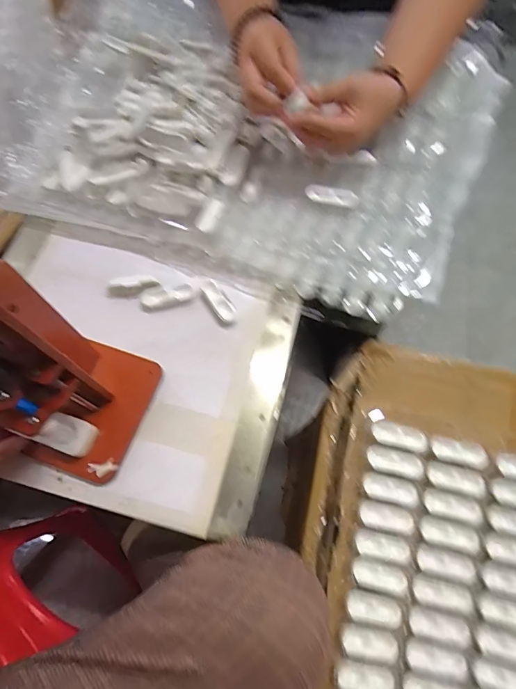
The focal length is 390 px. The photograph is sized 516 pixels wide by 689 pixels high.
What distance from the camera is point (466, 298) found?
44.86 inches

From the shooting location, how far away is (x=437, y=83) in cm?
54.3

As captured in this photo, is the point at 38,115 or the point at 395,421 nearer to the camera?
the point at 395,421

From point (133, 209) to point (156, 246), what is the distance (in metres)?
0.053

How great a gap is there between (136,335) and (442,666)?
1.657ft

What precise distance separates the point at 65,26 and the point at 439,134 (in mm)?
546

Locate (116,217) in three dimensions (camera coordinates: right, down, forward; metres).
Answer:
(-0.188, -0.169, 0.521)

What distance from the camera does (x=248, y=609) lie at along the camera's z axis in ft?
1.010

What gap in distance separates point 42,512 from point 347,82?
37.15 inches

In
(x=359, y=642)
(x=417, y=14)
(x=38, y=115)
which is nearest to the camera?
(x=359, y=642)

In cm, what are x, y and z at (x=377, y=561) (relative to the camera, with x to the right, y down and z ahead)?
(13.3, 24.0, 43.4)

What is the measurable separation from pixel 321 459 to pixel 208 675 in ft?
0.790

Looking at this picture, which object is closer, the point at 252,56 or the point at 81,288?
the point at 252,56

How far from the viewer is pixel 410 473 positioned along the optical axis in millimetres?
458

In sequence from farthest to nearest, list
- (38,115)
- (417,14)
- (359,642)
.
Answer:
(38,115), (417,14), (359,642)

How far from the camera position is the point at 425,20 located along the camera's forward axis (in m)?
0.471

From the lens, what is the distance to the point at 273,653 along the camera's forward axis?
0.966 feet

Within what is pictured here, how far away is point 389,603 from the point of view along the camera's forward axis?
0.427 m

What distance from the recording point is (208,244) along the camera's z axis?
507mm

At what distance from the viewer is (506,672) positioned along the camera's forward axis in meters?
0.411

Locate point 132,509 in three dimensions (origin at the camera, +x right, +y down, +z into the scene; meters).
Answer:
(-0.131, 0.172, 0.408)

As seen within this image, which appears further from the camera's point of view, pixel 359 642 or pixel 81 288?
pixel 81 288

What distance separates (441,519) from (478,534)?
0.131 ft
